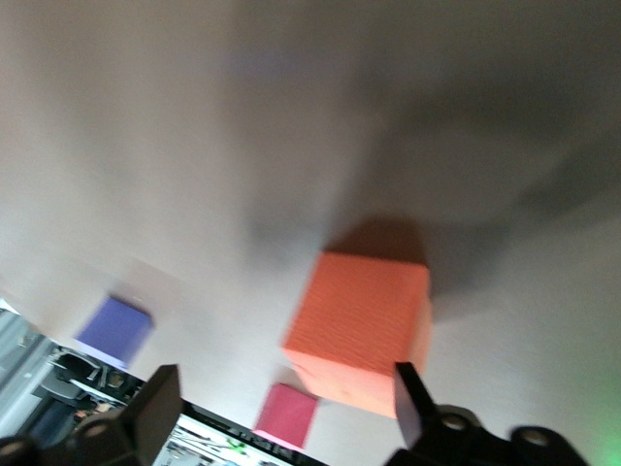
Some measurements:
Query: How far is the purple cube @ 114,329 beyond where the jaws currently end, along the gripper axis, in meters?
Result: Roughly 0.273 m.
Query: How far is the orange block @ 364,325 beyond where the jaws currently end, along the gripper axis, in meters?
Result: Roughly 0.009 m.
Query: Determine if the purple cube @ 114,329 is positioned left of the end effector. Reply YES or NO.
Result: YES
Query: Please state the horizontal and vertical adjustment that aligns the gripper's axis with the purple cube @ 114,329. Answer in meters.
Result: It's 0.222 m to the left and 0.085 m down in the gripper's frame.
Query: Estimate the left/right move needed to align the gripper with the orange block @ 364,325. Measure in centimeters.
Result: Around 3.4 cm to the right.
